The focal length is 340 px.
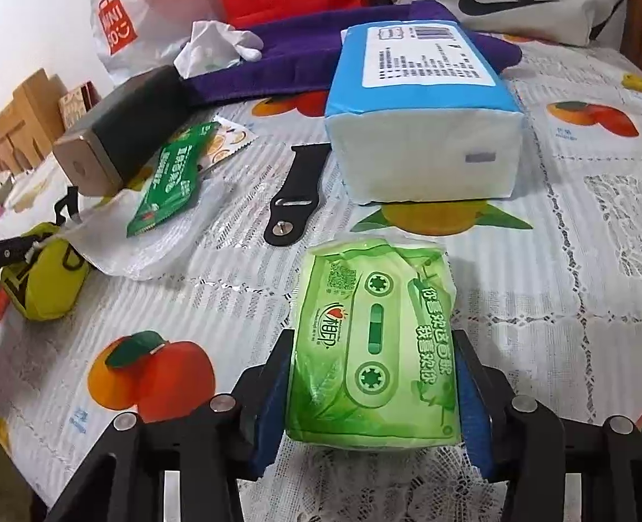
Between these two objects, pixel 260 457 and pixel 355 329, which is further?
pixel 355 329

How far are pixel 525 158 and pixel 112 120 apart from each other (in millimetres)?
307

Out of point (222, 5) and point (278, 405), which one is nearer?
point (278, 405)

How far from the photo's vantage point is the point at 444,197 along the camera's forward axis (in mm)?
164

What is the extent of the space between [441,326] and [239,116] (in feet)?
0.846

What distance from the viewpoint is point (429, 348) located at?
3.79 inches

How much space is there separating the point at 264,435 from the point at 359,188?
4.97 inches

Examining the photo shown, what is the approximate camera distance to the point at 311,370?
0.098 meters

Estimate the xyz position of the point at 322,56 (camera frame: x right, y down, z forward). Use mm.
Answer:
(-4, -173, 254)

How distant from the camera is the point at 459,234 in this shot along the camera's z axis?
0.150 metres

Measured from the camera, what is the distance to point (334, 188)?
7.44 inches

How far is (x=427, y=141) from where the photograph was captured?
0.455 ft

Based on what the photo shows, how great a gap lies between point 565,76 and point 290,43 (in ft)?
1.137

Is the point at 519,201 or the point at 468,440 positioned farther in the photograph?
the point at 519,201

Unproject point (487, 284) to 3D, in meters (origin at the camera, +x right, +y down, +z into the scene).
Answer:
(0.069, 0.010, 0.130)

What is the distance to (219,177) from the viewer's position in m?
0.225

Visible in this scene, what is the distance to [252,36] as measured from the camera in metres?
0.380
